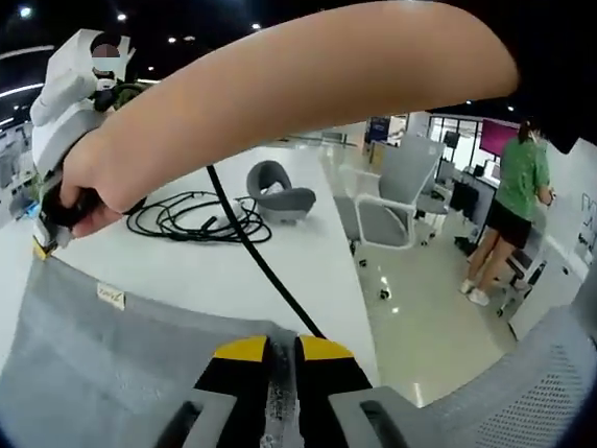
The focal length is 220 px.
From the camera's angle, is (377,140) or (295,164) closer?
(295,164)

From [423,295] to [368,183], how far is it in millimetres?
964

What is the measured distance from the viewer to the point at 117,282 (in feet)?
0.745

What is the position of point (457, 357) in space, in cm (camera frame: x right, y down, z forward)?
(102.6, 82.1, 93.7)

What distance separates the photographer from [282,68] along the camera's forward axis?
6.6 cm

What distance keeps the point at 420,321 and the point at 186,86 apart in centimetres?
161.3

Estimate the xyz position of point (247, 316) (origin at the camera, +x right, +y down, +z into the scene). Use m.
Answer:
(-0.057, 0.103, 0.229)

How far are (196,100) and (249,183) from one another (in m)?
0.407

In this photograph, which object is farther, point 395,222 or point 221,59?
point 395,222

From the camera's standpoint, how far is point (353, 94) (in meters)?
0.074

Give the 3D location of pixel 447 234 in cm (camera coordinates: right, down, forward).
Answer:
(206.1, 11.2, 256.9)

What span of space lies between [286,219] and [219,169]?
0.494 m

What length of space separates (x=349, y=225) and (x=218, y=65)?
1.032 metres

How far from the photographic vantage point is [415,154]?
1.094 meters

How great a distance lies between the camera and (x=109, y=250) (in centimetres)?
28.4

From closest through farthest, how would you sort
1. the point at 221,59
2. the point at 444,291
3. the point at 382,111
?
the point at 221,59
the point at 382,111
the point at 444,291

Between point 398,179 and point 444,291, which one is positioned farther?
point 444,291

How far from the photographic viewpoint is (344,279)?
0.309m

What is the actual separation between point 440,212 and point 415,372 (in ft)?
5.803

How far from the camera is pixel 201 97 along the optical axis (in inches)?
2.76

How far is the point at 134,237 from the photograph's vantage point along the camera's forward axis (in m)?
0.331

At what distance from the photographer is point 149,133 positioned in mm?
75

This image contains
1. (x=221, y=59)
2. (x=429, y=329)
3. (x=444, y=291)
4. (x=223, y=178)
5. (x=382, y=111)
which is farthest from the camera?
(x=444, y=291)
